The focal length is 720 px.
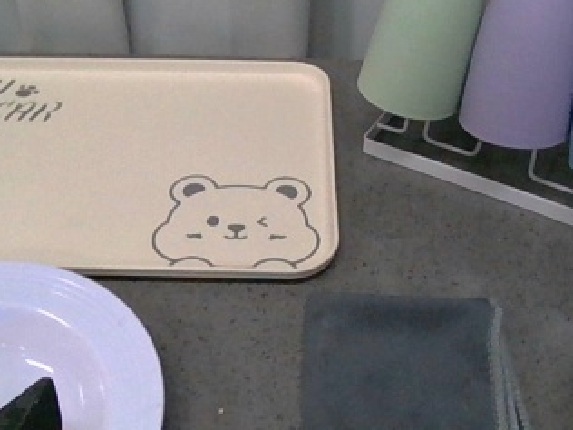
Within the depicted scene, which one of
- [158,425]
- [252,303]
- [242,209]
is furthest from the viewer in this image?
[242,209]

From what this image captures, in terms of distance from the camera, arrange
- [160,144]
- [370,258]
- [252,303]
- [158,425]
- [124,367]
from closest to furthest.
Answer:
[158,425] → [124,367] → [252,303] → [370,258] → [160,144]

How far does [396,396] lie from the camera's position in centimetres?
39.9

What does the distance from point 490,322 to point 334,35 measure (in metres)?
0.39

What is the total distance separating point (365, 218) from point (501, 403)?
7.13 inches

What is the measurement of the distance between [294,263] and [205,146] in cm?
15.7

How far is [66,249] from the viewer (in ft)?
1.64

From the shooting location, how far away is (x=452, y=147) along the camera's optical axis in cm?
58.0

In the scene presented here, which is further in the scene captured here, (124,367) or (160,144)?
(160,144)

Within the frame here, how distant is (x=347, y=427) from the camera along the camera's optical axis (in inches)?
15.10

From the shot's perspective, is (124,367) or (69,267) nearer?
(124,367)

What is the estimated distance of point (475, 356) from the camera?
1.371 ft

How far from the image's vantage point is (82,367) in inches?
15.73

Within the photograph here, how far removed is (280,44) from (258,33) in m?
0.03

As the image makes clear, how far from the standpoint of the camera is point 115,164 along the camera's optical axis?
1.895 feet

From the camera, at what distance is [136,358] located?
0.39 meters

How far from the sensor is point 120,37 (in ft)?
2.29

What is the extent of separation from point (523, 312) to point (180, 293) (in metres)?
0.22

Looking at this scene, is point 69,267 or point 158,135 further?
point 158,135

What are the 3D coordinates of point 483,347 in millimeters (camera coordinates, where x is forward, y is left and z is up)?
(421, -115, -78)

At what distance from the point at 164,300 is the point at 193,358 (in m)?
0.05

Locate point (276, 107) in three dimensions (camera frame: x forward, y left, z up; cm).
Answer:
(64.6, 0.9, 9.5)

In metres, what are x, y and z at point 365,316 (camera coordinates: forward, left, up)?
(0.442, -0.048, -0.062)
